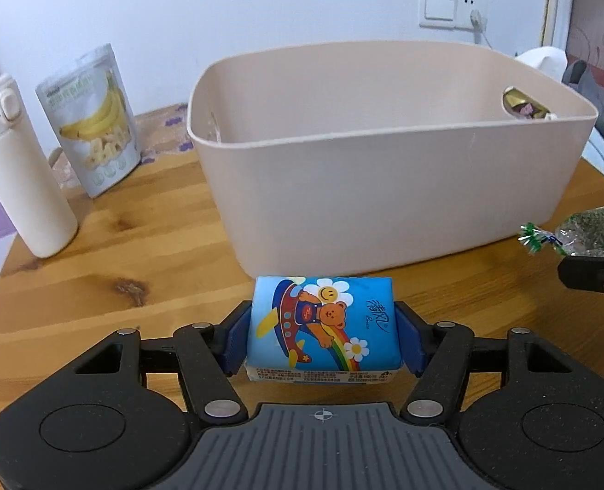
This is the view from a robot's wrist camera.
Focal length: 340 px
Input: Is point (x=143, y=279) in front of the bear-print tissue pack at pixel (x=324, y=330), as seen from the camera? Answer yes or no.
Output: No.
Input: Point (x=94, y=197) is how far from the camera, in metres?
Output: The camera is 0.347 m from point (x=94, y=197).
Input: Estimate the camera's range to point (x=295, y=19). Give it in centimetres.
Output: I'd estimate 48.4 cm.
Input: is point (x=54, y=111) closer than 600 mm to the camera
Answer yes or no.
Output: Yes.
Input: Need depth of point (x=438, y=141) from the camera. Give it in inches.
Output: 5.9 in.
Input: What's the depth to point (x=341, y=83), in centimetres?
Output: Maybe 32.0 cm.
